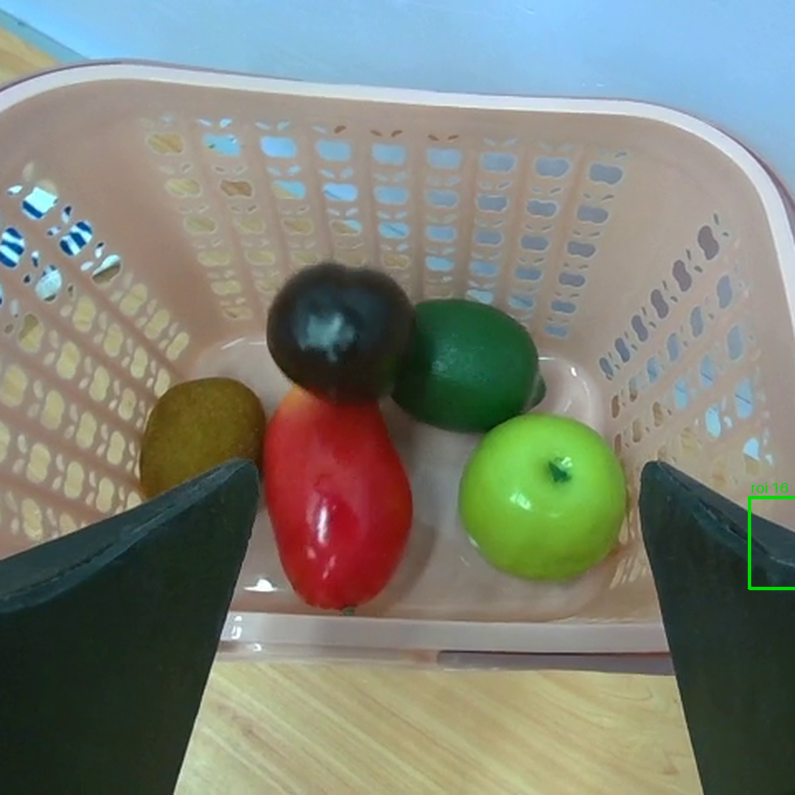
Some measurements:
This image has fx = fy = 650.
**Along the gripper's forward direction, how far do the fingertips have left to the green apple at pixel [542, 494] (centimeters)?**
6.9 cm

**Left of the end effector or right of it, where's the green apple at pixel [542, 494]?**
Right

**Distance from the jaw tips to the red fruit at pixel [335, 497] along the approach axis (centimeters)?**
6.1 cm

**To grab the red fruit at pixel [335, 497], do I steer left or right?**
Left

